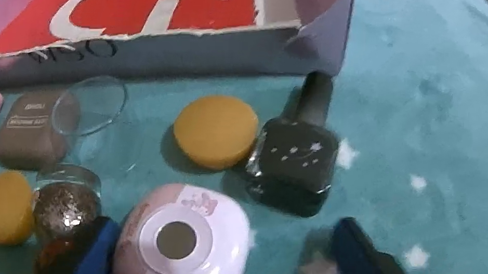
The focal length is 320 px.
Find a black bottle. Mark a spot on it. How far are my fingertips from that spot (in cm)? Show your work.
Where the fingertips would meet: pixel (226, 224), depth: about 12.9 cm
Black bottle: pixel (290, 164), depth: about 12.2 cm
Ahead = object depth - fingertip depth = 12.2 - 12.9 = -0.7 cm
Right of the fingertips: about 2.5 cm
Down from the fingertips: about -2.6 cm
Straight-line distance = sqrt(ahead^2 + right^2 + down^2) = sqrt((-0.7)^2 + 2.5^2 + (-2.6)^2) = 3.7 cm
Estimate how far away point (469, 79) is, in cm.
17.4
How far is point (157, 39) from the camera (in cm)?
15.5
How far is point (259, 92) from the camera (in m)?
0.176
